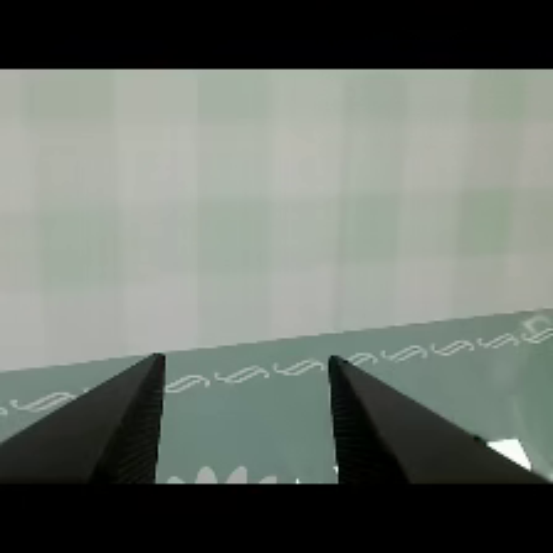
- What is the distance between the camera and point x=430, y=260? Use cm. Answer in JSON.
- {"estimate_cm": 35.6}
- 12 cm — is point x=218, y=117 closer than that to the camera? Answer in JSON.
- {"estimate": false}
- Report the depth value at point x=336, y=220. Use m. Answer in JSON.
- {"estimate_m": 0.329}
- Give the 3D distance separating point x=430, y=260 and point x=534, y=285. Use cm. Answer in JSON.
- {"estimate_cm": 8.4}
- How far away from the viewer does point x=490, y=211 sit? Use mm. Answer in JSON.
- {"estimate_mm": 360}
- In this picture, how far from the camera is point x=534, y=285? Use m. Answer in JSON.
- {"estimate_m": 0.387}
